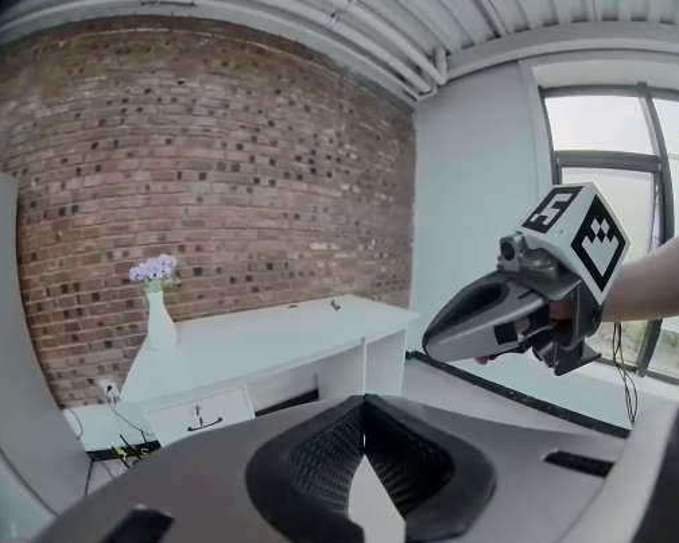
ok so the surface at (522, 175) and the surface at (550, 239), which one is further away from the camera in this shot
surface at (522, 175)
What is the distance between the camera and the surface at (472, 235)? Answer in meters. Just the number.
1.42
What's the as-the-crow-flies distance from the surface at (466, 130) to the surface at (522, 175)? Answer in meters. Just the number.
0.63
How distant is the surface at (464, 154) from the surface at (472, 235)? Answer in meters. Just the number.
0.70
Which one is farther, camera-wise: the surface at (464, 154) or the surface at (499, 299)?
surface at (464, 154)
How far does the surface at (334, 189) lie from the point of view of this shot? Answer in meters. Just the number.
1.36
